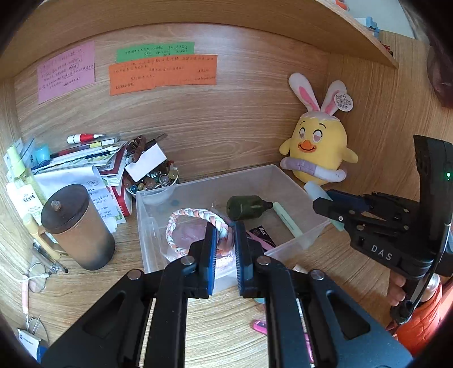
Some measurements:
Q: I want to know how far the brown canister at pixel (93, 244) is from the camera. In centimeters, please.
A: roughly 17.9 cm
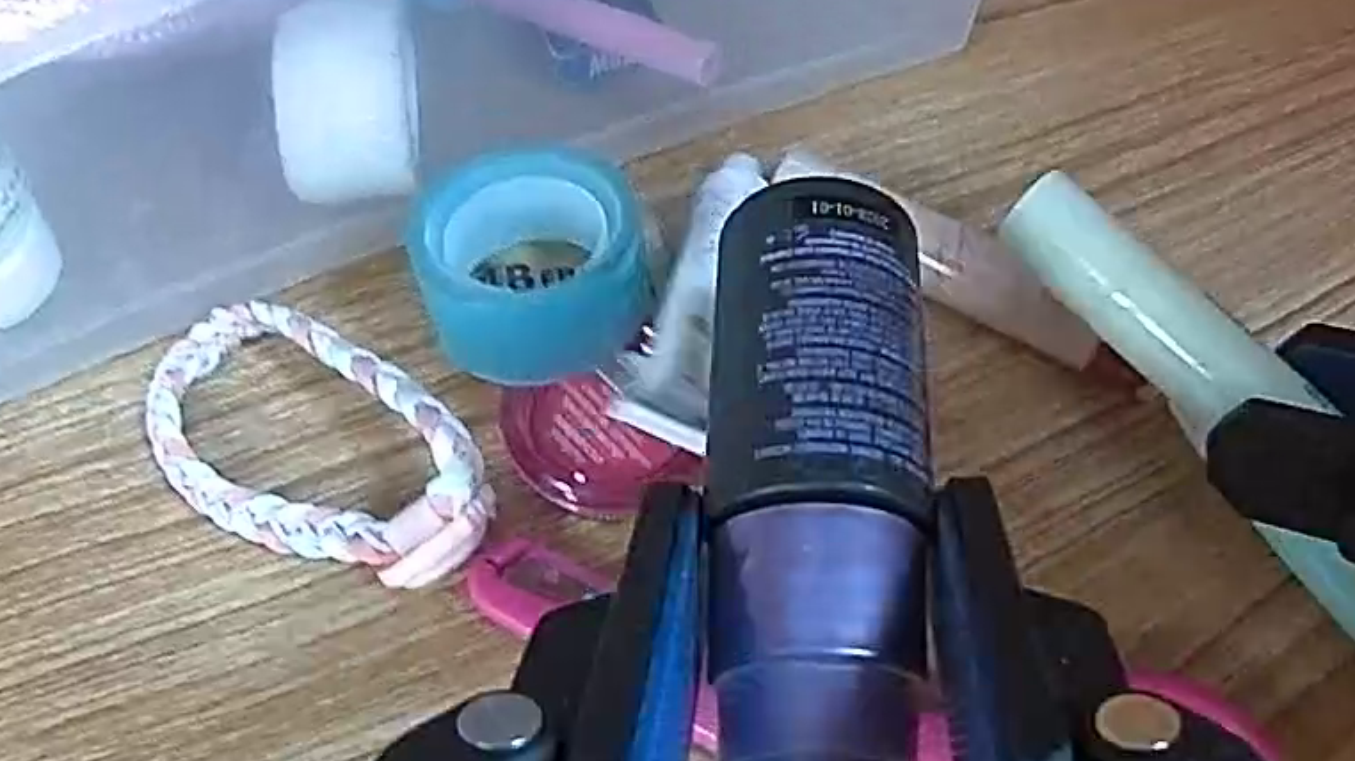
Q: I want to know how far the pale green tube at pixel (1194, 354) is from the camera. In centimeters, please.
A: roughly 15.3 cm
